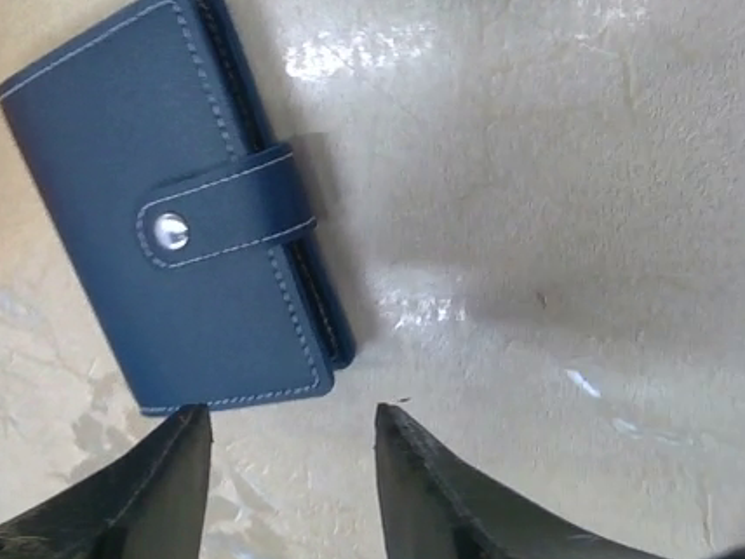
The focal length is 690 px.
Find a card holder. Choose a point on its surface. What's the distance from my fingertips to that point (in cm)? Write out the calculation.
Where the fingertips would meet: at (289, 420), depth ≈ 14.9 cm
Card holder: at (171, 192), depth ≈ 16.8 cm
Ahead = object depth - fingertip depth = 16.8 - 14.9 = 1.9 cm
Right of the fingertips ≈ -2.9 cm
Down from the fingertips ≈ -5.4 cm
Distance = √(ahead² + right² + down²) = √(1.9² + (-2.9)² + (-5.4)²) = 6.4 cm
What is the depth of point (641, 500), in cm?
16.9
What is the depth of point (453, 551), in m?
0.081
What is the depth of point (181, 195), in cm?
16.7
